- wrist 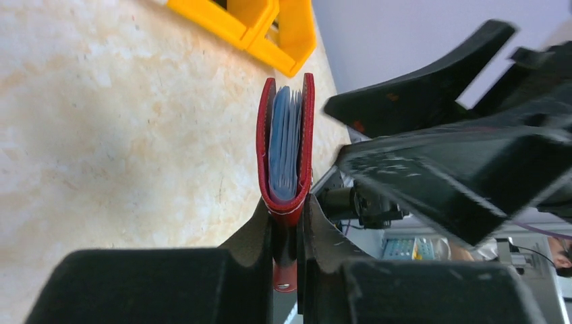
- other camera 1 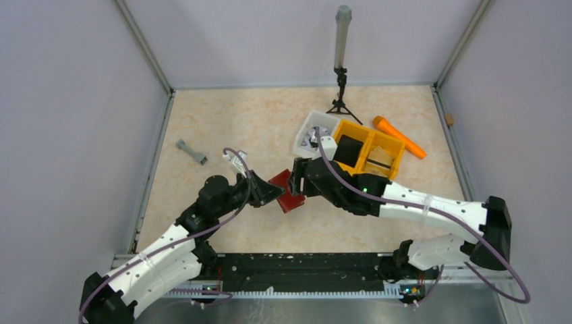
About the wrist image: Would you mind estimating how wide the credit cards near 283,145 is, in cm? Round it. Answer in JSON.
{"estimate_cm": 1}

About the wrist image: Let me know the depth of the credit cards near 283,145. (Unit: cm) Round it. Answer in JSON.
{"estimate_cm": 11}

